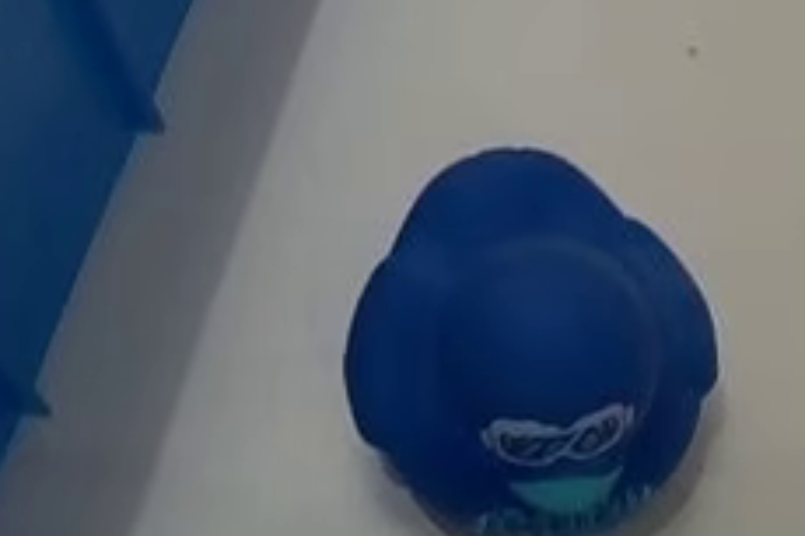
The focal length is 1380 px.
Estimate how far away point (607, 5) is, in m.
0.23
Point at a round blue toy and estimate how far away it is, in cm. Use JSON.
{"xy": [526, 341], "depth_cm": 15.1}
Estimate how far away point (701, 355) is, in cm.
17.6
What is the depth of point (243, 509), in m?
0.18
